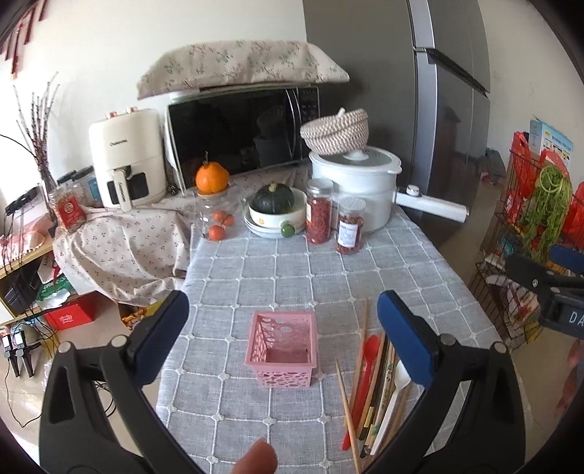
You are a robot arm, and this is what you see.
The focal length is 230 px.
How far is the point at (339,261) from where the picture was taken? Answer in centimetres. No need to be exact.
Close to 47 centimetres.
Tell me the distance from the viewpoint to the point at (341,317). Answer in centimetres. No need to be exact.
The depth is 36 centimetres.
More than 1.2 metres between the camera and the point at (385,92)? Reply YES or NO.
NO
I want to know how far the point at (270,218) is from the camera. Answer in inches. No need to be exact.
It's about 20 inches away.
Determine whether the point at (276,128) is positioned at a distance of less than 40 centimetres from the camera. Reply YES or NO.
NO
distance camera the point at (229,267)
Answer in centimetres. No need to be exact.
Maybe 48 centimetres.
